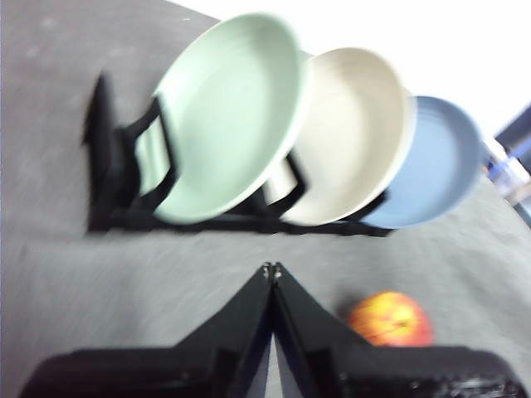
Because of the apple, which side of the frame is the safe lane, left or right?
Left

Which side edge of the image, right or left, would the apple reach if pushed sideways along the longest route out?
Left

